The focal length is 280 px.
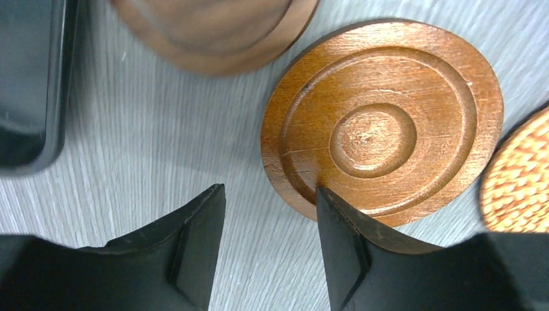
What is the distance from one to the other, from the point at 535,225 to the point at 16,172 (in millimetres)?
280

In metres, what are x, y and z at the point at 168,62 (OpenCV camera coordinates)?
(-0.049, -0.044, 0.129)

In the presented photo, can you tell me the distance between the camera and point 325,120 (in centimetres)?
13.2

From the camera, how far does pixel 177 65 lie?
0.13m

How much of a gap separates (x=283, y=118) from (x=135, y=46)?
74mm

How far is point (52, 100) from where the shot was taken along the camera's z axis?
0.12 metres

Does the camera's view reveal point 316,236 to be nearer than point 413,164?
No

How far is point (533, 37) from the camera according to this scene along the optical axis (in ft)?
0.38

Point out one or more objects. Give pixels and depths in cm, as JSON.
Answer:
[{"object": "dark brown coaster", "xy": [213, 32], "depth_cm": 11.7}, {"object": "glossy brown coaster", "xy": [382, 129], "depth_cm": 13.4}]

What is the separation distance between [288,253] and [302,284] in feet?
0.11

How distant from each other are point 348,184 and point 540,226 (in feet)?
0.38

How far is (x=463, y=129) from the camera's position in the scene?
129mm

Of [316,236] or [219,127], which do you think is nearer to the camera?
[219,127]

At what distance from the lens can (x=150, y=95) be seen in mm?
138

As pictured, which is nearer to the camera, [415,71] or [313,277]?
[415,71]

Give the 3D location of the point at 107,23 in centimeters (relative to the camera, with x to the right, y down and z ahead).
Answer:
(-7.3, -5.9, 12.1)

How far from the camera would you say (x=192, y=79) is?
0.434 feet

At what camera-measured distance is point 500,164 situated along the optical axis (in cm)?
14.1
